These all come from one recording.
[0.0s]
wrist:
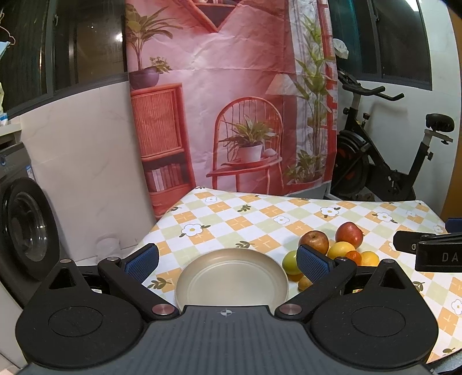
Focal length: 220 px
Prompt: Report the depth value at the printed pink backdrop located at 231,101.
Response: 93.6 centimeters.

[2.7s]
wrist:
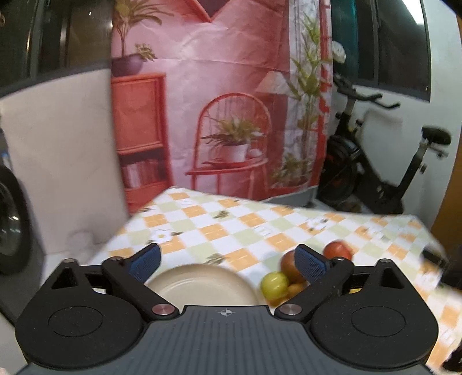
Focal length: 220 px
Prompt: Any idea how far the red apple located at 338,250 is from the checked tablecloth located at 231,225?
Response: 26.7 centimeters.

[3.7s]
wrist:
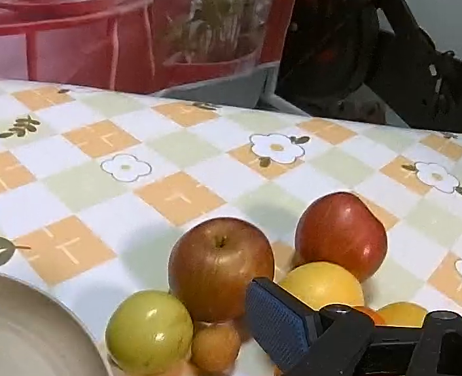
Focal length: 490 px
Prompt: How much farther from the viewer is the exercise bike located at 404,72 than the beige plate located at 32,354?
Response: 104.7 centimeters.

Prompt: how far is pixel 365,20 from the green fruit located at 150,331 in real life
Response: 126.2 centimeters.

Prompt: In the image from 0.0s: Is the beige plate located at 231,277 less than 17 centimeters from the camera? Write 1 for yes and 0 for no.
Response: 0

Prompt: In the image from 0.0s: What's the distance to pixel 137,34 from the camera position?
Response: 64.1 centimeters.

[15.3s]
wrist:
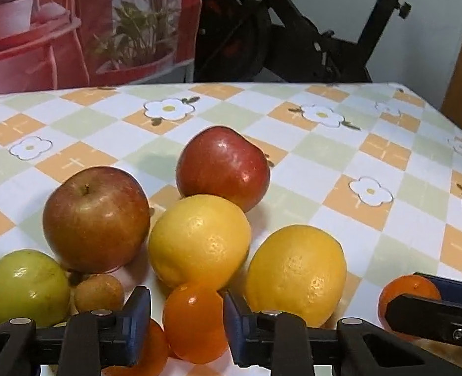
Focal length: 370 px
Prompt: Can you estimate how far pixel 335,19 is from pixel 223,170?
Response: 134.6 centimeters.

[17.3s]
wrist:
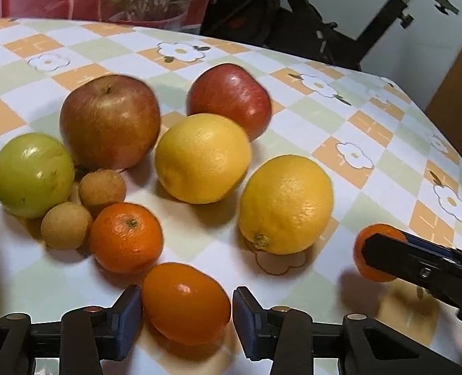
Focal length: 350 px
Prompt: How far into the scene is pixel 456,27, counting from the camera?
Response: 104.7 centimeters.

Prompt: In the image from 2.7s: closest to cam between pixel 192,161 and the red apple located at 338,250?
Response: The red apple located at 338,250.

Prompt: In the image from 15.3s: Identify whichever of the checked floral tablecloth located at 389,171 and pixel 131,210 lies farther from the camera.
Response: The checked floral tablecloth located at 389,171.

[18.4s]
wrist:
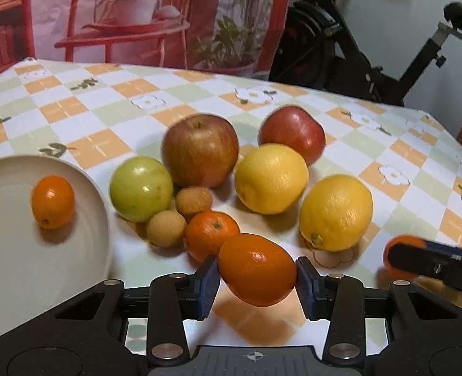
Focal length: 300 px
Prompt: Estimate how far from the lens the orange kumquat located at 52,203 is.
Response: 18.2 centimeters.

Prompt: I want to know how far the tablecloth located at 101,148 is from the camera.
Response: 28.7 centimeters.

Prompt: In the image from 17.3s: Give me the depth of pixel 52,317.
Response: 14.5 centimeters.

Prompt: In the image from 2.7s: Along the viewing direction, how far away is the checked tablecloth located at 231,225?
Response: 53.8 centimeters.

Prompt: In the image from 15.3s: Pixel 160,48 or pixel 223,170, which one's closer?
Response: Pixel 223,170.

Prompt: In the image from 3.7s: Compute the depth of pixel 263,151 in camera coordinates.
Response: 48.3 centimeters.

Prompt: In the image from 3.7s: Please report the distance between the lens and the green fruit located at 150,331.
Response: 24.6 centimeters.

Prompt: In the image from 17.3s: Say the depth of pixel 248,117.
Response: 24.2 centimeters.

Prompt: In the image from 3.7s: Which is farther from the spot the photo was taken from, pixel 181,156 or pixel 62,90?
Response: Pixel 62,90.

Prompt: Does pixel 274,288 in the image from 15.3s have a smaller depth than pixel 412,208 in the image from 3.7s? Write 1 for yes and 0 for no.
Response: 1

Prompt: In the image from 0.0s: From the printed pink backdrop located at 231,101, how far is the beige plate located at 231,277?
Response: 80.3 centimeters.

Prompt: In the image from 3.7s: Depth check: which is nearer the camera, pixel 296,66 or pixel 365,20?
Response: Pixel 365,20.

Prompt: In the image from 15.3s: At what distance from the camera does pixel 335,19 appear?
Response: 132.8 centimeters.

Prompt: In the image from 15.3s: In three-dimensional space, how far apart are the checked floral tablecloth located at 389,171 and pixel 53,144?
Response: 33.5 centimeters.

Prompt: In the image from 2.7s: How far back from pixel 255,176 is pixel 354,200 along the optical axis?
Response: 22.8 centimeters.

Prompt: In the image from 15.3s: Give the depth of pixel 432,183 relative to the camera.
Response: 34.9 centimeters.

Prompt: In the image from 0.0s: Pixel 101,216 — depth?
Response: 112.6 centimeters.

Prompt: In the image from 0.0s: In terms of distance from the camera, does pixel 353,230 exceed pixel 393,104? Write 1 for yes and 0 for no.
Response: 0

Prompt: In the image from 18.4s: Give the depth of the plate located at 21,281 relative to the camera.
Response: 16.2 centimeters.

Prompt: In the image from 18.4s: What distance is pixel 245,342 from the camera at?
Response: 16.6 centimeters.

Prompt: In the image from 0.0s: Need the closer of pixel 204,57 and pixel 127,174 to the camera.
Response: Pixel 204,57.

